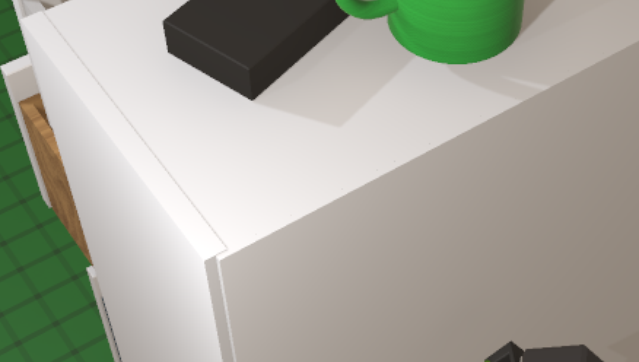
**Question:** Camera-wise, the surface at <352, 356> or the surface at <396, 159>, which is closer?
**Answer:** The surface at <396, 159>

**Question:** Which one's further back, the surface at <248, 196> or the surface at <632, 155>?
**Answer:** The surface at <632, 155>

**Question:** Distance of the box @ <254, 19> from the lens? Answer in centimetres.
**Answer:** Roughly 69.8 cm

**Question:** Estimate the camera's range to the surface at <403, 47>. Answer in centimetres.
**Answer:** Roughly 71.6 cm

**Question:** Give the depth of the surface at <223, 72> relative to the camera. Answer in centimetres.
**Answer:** Roughly 69.3 cm

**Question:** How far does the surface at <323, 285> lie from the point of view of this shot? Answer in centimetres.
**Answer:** Roughly 69.4 cm

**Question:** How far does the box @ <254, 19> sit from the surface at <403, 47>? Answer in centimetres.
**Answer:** Roughly 8.2 cm

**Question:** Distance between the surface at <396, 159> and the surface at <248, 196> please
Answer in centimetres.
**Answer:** Roughly 7.7 cm

